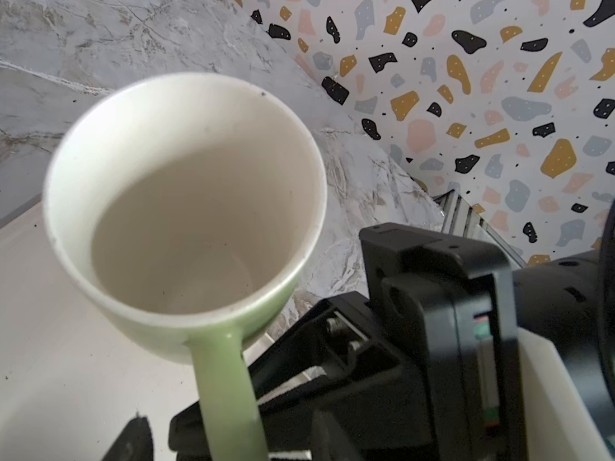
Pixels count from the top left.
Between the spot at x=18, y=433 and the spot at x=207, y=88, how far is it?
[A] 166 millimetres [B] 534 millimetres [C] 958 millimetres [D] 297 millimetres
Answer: [D] 297 millimetres
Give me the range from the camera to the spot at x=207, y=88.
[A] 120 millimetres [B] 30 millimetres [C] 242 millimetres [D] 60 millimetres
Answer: [A] 120 millimetres
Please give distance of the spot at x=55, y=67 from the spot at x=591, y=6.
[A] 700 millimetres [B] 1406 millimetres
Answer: [A] 700 millimetres
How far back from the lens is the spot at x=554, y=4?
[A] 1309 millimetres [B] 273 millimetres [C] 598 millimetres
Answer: [C] 598 millimetres
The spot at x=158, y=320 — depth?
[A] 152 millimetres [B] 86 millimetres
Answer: [B] 86 millimetres
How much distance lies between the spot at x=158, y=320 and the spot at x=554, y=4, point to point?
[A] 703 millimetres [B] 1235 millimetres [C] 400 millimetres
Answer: [A] 703 millimetres
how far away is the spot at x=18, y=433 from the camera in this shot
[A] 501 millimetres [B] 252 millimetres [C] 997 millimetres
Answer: [B] 252 millimetres
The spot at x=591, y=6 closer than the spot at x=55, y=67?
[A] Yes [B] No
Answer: [B] No
